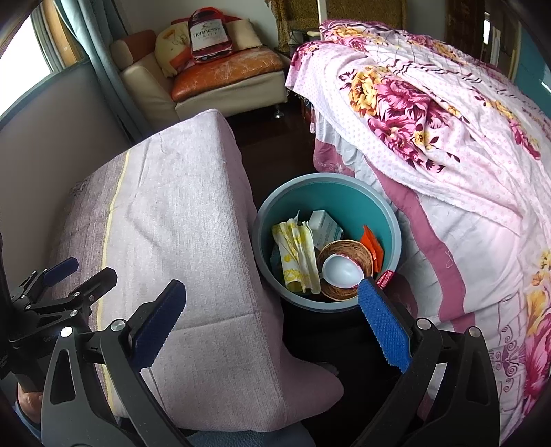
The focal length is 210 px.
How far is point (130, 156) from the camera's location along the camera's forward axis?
442 millimetres

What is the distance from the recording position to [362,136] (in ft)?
1.29

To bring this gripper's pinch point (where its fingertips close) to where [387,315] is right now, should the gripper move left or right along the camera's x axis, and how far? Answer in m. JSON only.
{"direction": "right", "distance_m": 0.047}

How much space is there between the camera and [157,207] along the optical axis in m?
0.32

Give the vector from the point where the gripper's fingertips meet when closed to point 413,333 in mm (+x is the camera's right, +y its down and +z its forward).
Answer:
(53, 6, -70)

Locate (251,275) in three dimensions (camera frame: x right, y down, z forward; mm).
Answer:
(-24, 63, 249)

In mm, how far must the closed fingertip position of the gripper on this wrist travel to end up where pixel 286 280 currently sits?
169

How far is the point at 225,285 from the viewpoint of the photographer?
23.6 cm

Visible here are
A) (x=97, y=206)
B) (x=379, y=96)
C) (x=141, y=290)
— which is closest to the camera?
(x=141, y=290)

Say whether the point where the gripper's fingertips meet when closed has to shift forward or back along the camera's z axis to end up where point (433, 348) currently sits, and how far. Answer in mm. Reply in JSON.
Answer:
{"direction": "back", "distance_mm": 82}

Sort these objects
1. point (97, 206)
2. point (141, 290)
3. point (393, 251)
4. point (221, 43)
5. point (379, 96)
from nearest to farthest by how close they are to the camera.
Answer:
point (141, 290) → point (393, 251) → point (379, 96) → point (97, 206) → point (221, 43)

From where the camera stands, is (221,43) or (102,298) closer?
(102,298)

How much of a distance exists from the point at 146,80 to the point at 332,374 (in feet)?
4.37

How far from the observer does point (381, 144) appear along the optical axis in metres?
0.35

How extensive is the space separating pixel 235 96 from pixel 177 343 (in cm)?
116.6

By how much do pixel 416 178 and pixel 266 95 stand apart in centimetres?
106.2

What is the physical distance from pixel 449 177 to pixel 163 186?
467 millimetres

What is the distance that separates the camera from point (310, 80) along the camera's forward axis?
0.55 m

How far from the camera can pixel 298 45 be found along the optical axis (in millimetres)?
1269

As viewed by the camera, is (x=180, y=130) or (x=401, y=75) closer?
(x=401, y=75)

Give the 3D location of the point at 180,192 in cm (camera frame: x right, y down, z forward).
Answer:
(-15.4, -5.2, 33.3)

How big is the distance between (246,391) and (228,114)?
4.095 feet

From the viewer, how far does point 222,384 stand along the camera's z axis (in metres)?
0.18

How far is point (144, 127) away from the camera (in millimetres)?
954

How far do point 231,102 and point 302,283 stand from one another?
1095mm

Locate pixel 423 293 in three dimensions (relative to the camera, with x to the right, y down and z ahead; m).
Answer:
(0.307, 0.143, 0.333)

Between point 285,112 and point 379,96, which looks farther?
point 285,112
